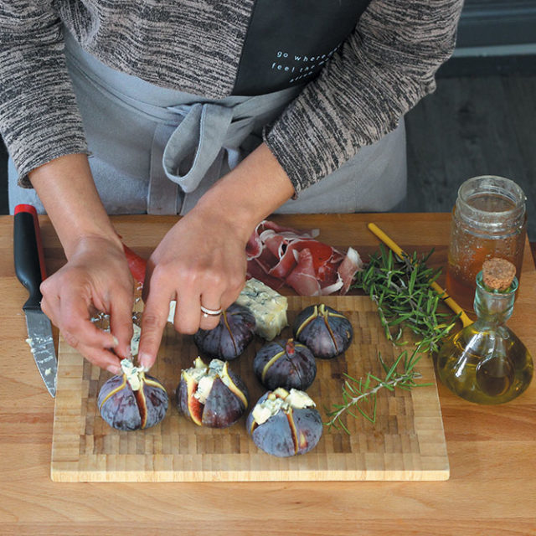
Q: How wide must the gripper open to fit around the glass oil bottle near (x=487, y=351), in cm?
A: Roughly 6.8 cm.
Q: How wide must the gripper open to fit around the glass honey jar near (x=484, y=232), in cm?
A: Roughly 6.1 cm.
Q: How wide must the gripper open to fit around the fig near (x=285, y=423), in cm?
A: Roughly 5.5 cm.
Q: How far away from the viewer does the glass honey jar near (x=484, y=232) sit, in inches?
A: Roughly 37.3 in.
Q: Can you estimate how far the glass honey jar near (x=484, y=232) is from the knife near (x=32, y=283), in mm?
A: Roughly 374 mm.
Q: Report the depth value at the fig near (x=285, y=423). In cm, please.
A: Roughly 86.7 cm.
